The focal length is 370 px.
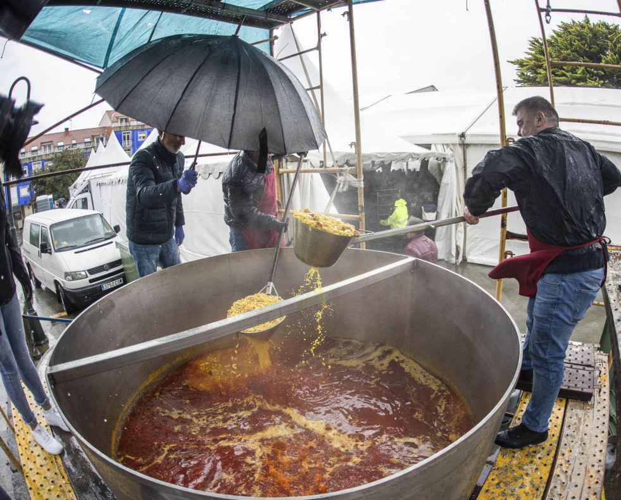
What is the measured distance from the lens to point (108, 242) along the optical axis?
629 centimetres

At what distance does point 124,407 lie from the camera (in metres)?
2.46

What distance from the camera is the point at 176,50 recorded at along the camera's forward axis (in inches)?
90.0

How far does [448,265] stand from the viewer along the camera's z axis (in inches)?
289

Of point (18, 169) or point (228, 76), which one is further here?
point (228, 76)

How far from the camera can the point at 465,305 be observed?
2.35m

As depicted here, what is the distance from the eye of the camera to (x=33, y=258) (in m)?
6.88

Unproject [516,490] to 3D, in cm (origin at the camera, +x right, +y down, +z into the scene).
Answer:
(90, 106, 162)

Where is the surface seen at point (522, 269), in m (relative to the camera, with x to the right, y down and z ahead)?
(1.16, 0.11, 2.02)

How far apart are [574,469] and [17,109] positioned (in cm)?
275

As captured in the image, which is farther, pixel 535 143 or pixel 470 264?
pixel 470 264

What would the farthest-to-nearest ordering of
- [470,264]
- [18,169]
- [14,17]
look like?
[470,264] > [18,169] > [14,17]

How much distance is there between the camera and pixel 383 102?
9.95 metres

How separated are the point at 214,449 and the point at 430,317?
5.49ft

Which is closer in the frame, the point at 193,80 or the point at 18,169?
the point at 18,169

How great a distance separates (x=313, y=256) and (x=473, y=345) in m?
1.14

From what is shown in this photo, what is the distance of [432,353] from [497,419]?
1.44 meters

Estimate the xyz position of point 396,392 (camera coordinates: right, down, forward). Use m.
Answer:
(0.60, 0.98, 2.56)

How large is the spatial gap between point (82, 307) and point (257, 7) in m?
5.18

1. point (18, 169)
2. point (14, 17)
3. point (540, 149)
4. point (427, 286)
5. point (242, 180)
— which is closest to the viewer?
point (14, 17)

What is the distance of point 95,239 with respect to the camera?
20.6 ft

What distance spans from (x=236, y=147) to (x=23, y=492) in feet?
8.29

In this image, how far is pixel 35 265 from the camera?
682 centimetres
